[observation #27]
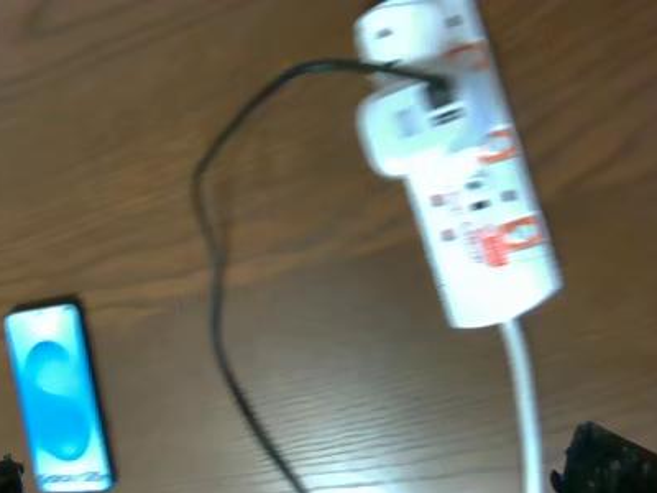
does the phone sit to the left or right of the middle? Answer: left
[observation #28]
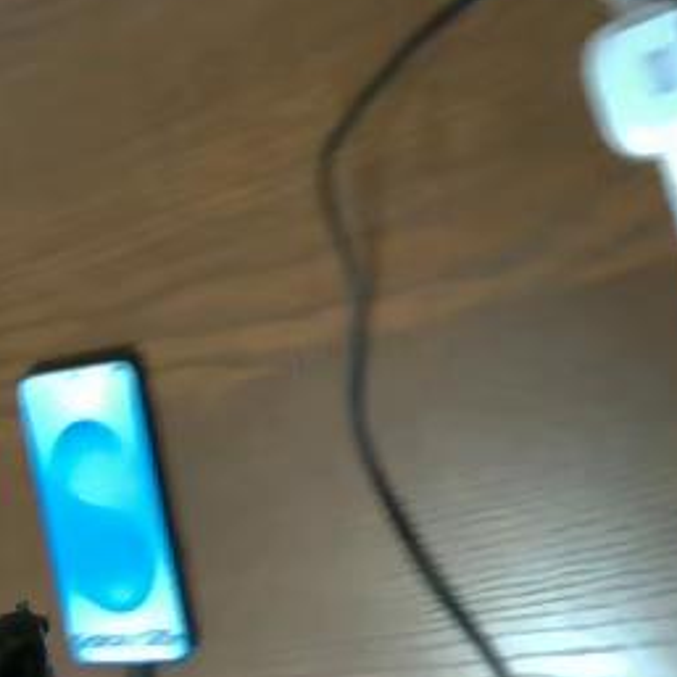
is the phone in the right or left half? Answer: left
